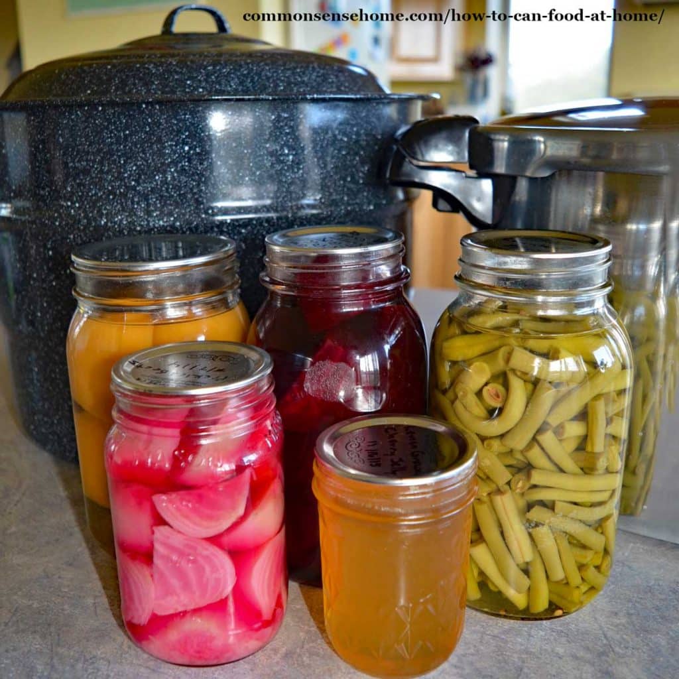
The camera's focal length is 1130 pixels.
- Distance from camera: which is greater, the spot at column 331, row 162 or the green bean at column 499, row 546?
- I'd go with the spot at column 331, row 162.
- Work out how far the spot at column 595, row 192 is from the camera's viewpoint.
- That's 57 cm.
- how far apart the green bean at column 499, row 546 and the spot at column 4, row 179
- They're about 37 cm apart.
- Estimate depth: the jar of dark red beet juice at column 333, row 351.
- It's 54 cm away.
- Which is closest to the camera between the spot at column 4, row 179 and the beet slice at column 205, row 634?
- The nearer one is the beet slice at column 205, row 634.
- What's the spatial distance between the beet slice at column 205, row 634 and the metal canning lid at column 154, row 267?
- Somewhere around 18 cm.
